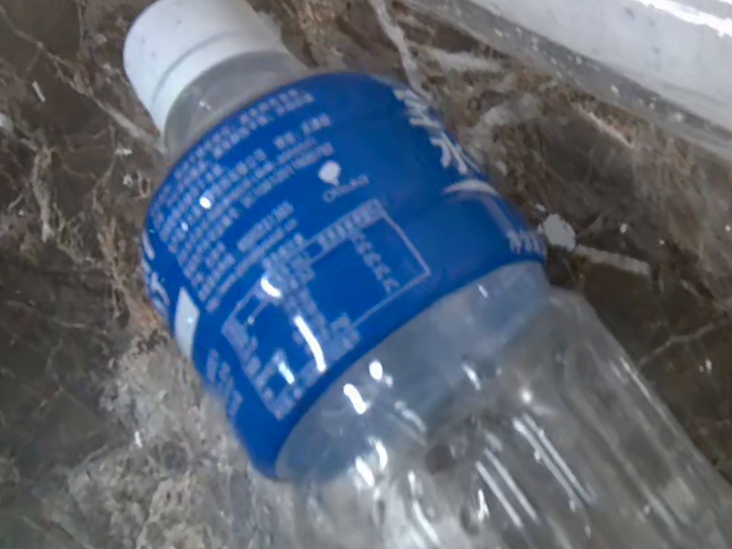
[INFO] distance camera to pixel (x=467, y=349): 0.104m.
[INFO] blue-label bottle position in the image: (x=436, y=388)
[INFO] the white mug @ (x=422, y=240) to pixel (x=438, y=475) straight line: Not visible.
